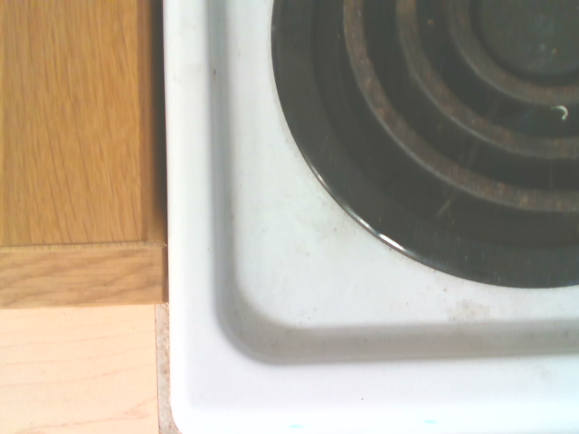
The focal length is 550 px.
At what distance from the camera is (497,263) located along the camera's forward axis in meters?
0.137

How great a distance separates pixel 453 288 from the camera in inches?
5.57

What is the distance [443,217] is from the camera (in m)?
0.142

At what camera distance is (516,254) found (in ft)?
0.450
